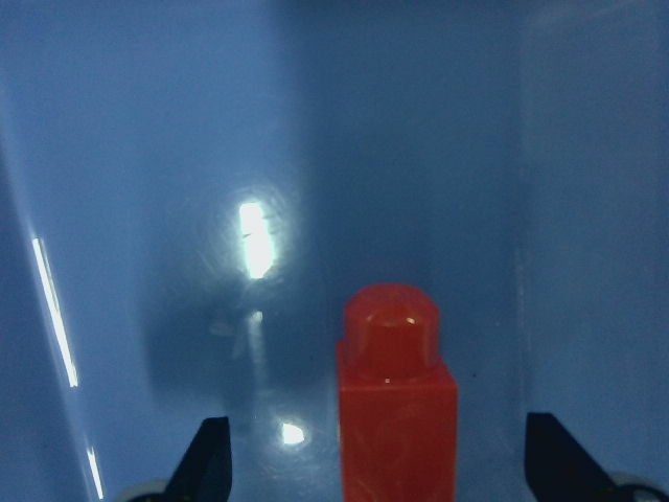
Query: What depth does the camera see the surface at (300, 184) at?
Result: 14.2 centimetres
Query: Quick one: depth of the red block near (397, 418)?
Result: 12.8 centimetres
Query: how far away is the surface at (352, 320) from the camera in this shot
Result: 13.3 centimetres
Query: Estimate the distance that separates the surface at (163, 306) and the red block near (397, 418).
Result: 7.7 centimetres
Query: Could you work out the distance between the surface at (354, 110) and the surface at (603, 437)?
Result: 13.8 centimetres
Query: Compare the depth of the surface at (620, 359) and the surface at (354, 110). Which is farther?
Result: The surface at (620, 359)
Query: distance from the surface at (300, 184) to the surface at (352, 320)?
Result: 4.2 centimetres
